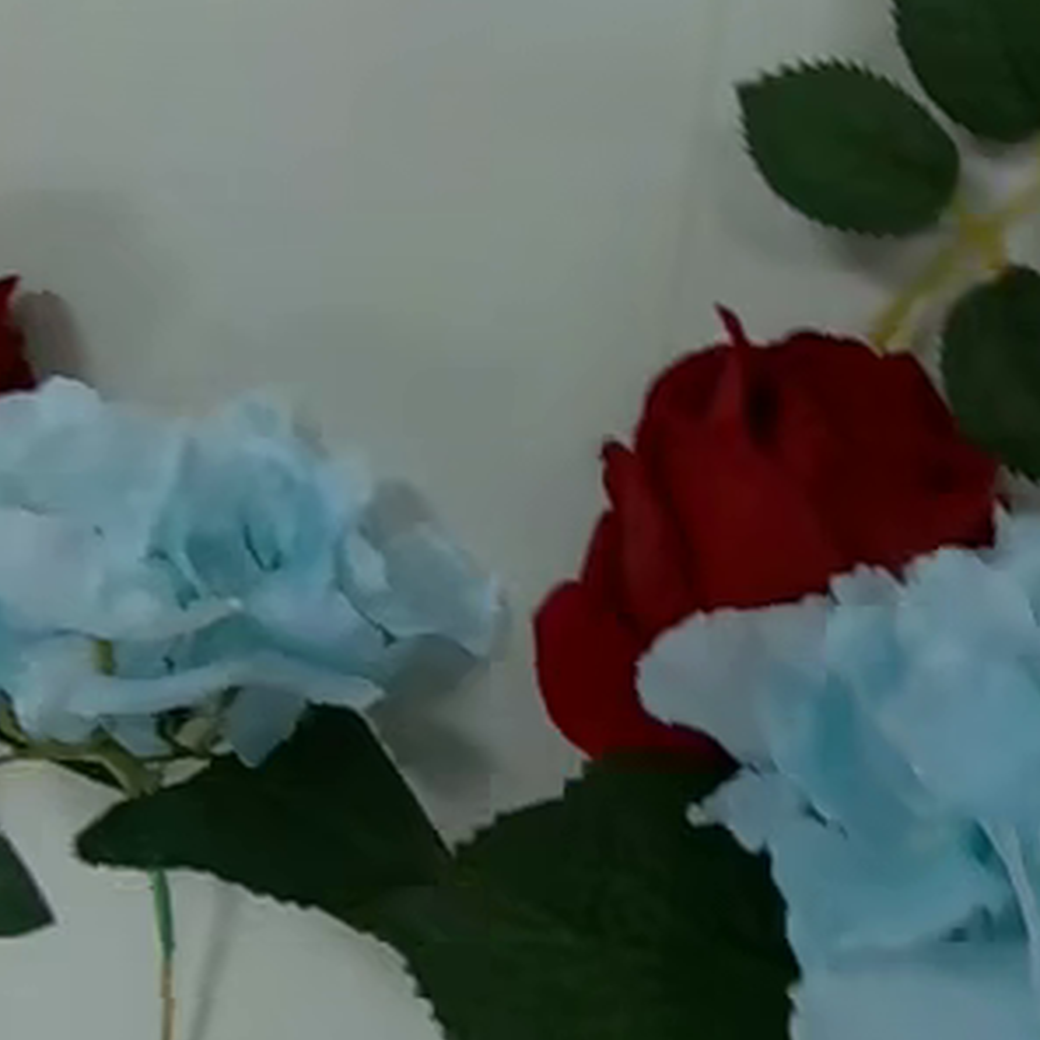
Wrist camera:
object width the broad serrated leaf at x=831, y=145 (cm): 3.8
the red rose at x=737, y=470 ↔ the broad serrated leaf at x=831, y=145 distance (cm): 7.3
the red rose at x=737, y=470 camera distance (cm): 22.6
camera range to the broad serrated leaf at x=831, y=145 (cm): 25.4
